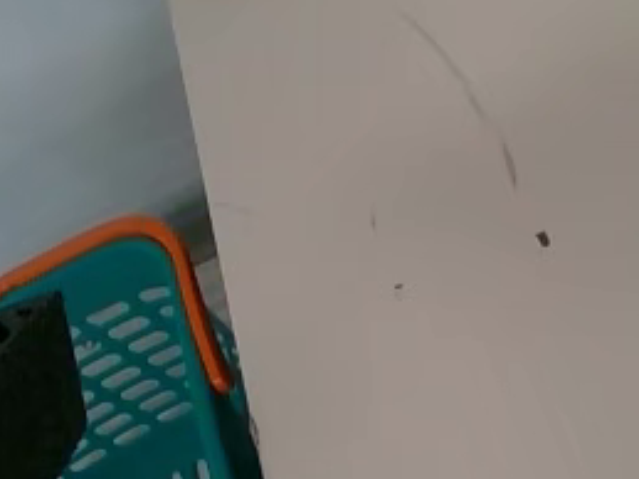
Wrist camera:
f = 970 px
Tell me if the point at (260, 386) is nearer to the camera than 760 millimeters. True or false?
true
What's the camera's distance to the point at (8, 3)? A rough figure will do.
554 millimeters
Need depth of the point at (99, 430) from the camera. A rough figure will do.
633 millimeters
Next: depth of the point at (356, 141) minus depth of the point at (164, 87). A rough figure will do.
-226 millimeters
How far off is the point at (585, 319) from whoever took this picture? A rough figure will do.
329 millimeters
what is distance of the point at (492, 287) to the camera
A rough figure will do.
350 millimeters
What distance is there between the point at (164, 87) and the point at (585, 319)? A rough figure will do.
376 millimeters
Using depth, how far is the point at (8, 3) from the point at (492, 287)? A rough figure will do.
338 millimeters
